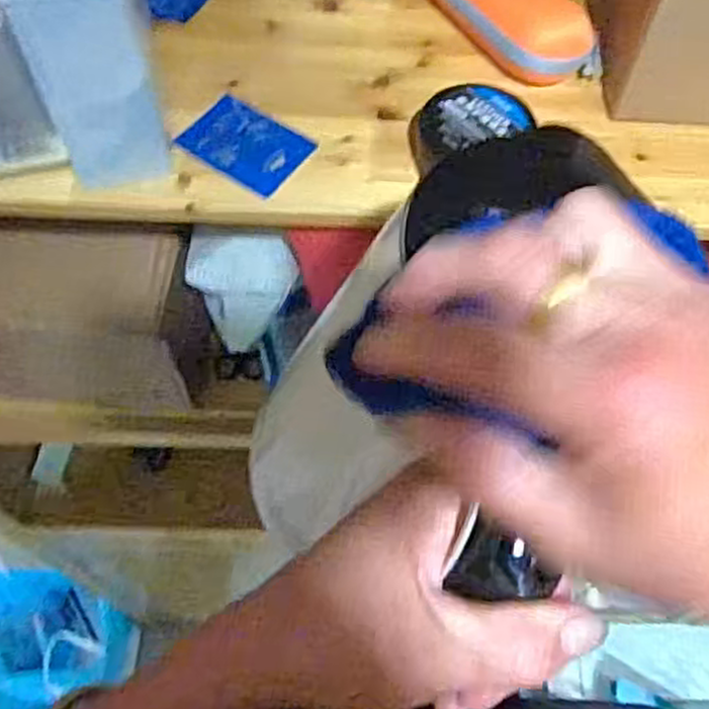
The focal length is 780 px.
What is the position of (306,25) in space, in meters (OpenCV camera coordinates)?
(-0.039, -0.276, 0.617)

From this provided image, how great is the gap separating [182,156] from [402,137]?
0.524 ft

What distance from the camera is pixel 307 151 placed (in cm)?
55.7

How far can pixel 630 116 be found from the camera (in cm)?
56.0

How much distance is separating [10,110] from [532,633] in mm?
440

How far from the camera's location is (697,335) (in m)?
0.199

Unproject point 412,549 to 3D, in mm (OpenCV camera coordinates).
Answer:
(20, 58, 258)

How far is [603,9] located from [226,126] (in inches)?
13.94

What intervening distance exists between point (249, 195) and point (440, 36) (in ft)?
0.721

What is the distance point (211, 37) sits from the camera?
1.991ft

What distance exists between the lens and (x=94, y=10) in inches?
19.73

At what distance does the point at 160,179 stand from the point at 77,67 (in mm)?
101

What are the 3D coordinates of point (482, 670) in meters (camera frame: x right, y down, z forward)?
(0.039, 0.088, 0.243)

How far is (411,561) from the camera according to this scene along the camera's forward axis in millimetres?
256

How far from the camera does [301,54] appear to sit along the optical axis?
0.605 metres

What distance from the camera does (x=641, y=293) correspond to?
7.82 inches

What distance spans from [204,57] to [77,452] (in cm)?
91.5

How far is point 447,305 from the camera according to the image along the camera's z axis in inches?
8.67
